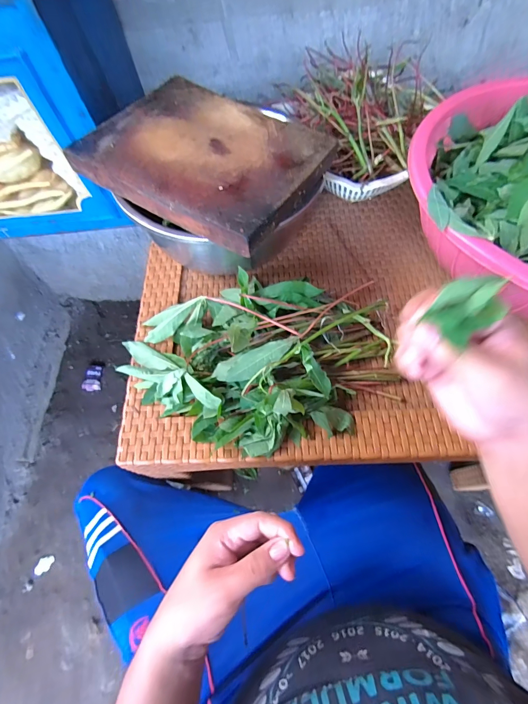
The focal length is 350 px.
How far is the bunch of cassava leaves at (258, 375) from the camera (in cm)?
47.0
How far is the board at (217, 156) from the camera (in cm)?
48.0
